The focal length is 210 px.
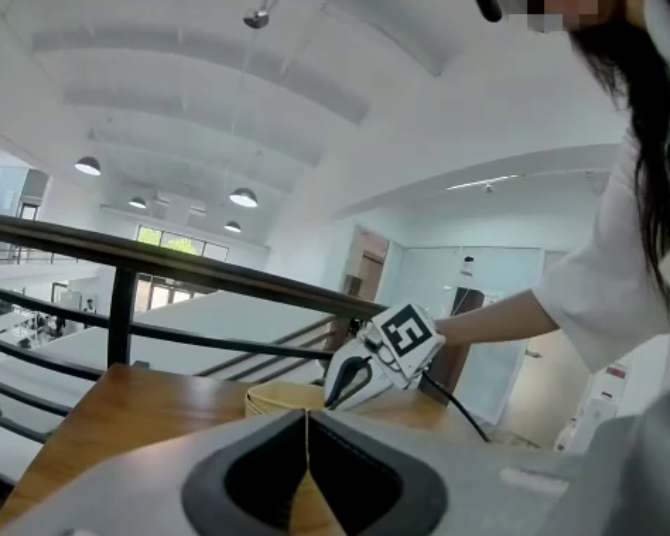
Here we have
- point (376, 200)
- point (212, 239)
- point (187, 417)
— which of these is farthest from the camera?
point (212, 239)

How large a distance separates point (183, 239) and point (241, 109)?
11.790 ft

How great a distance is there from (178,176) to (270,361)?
499.7 centimetres

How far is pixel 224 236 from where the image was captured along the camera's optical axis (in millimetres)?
5272

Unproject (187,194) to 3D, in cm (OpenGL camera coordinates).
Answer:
(-370.2, 203.6, -468.3)

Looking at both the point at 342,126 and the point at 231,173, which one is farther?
the point at 231,173

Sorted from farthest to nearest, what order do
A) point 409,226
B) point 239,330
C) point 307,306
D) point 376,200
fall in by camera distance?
point 409,226, point 376,200, point 239,330, point 307,306

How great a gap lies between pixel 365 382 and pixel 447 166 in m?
1.837

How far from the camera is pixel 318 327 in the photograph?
236.5cm

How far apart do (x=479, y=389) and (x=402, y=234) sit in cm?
286.9

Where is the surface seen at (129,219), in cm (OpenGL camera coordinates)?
(-507.6, 145.0, -396.9)

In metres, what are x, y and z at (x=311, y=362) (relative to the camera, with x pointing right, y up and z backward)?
(-0.255, -1.094, -2.290)

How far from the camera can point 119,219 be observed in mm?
3770

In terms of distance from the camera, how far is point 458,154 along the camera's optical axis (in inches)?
59.30

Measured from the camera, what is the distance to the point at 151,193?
4179 millimetres

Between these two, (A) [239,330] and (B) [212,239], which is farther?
(B) [212,239]

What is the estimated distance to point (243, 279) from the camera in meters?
0.567

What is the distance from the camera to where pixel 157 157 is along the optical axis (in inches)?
142.26

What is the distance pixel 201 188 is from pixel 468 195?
18.637 ft

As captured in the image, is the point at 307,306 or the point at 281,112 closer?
the point at 307,306

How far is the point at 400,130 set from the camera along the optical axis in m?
2.151

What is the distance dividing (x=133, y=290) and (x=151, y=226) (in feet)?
18.943

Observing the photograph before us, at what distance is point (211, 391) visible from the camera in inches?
14.63
